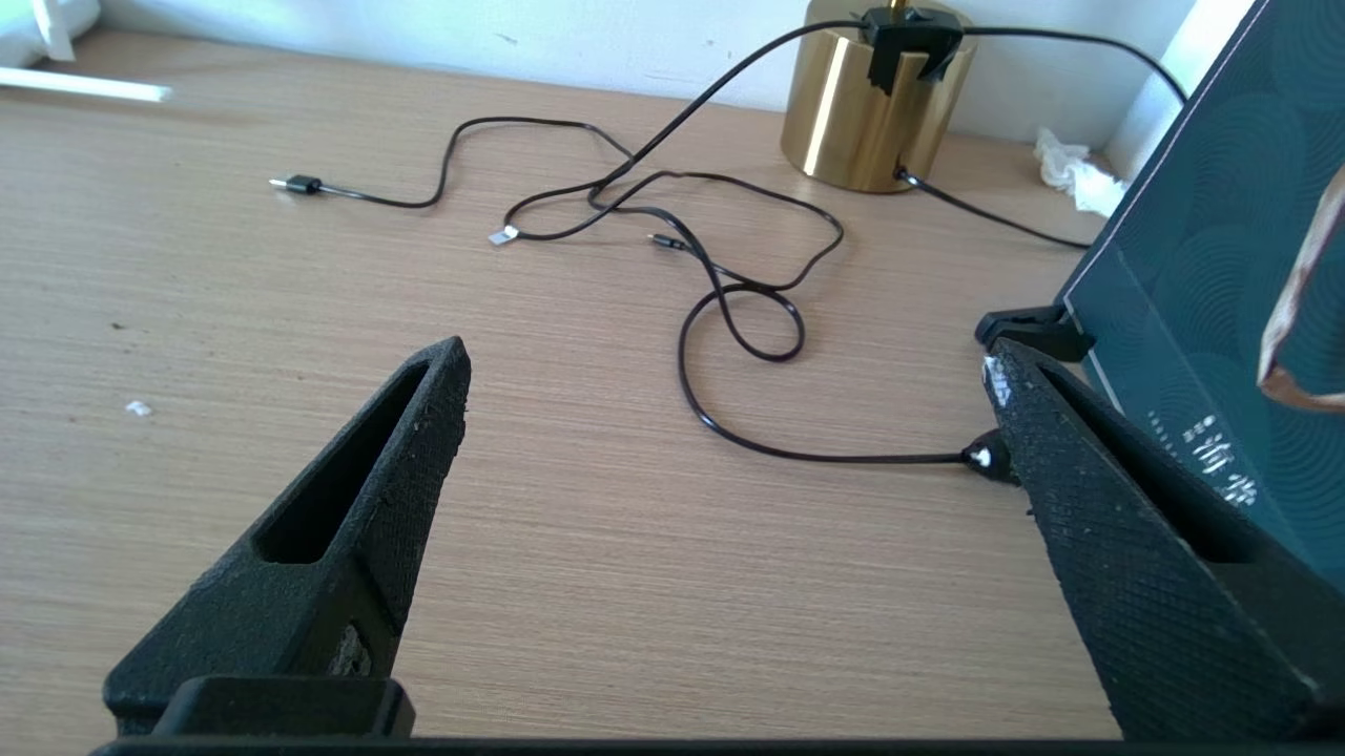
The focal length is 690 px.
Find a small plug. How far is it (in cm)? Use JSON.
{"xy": [301, 185], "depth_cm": 44.4}
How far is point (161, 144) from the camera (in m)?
0.47
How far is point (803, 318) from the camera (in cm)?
41.6
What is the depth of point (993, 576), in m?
0.31
